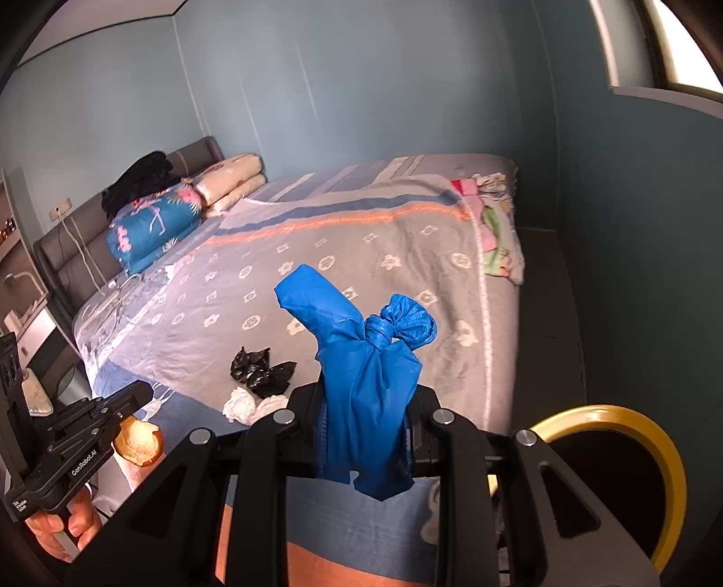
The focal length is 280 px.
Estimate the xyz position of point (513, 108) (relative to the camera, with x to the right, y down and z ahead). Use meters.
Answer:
(0.789, -0.973, 1.067)

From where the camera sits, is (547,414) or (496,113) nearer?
(547,414)

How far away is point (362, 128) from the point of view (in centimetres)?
151.7

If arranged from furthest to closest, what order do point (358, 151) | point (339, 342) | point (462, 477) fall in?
point (358, 151), point (339, 342), point (462, 477)

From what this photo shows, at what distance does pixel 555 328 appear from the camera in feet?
2.89

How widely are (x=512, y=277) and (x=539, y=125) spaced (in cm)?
120.0

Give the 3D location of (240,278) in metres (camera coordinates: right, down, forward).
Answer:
(-0.355, -0.040, 0.745)

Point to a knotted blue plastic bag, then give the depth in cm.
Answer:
[362,361], 9.5 cm

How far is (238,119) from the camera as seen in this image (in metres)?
1.78

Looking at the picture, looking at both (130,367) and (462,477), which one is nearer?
(462,477)

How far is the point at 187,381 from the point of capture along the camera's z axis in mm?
473

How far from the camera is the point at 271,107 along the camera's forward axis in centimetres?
162.4

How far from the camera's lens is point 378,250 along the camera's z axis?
63.7 cm

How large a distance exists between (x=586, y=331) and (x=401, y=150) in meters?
1.39

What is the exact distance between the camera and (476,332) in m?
0.40

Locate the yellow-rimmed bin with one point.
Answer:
(601,413)

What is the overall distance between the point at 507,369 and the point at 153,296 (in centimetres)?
121.7

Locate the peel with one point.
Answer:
[138, 445]

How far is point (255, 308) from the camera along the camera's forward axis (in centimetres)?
62.7

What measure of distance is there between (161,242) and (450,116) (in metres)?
1.80
